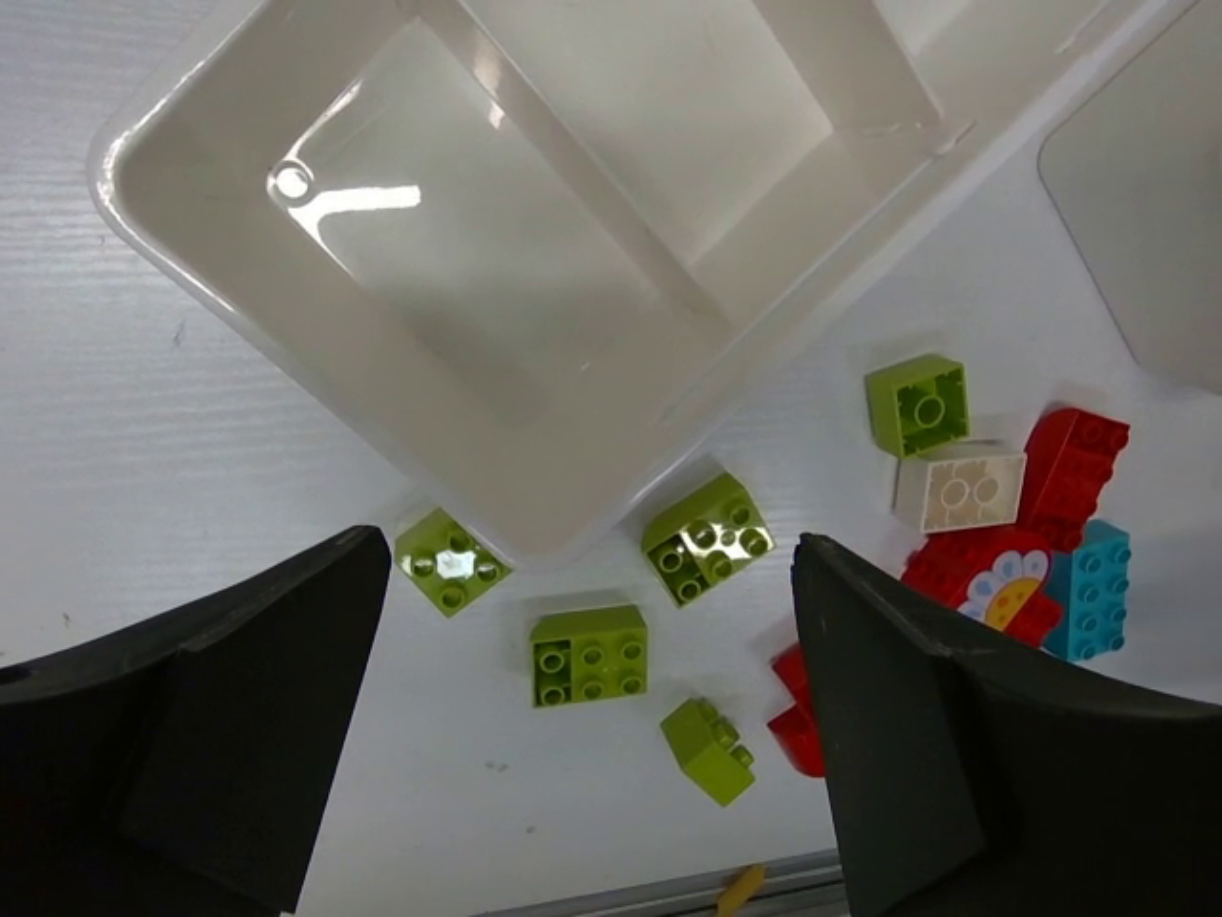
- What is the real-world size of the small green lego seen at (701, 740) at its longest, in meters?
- From one end to the other, the small green lego seen at (701, 740) is roughly 0.043 m.
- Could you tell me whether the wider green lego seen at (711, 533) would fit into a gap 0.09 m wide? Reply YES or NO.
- YES.
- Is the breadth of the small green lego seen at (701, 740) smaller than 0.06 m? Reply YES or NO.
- YES.
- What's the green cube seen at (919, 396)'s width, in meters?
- The physical width of the green cube seen at (919, 396) comes out to 0.038 m.
